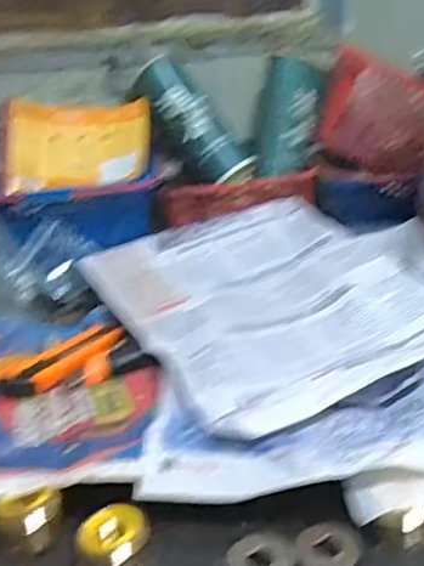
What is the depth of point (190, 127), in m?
0.85
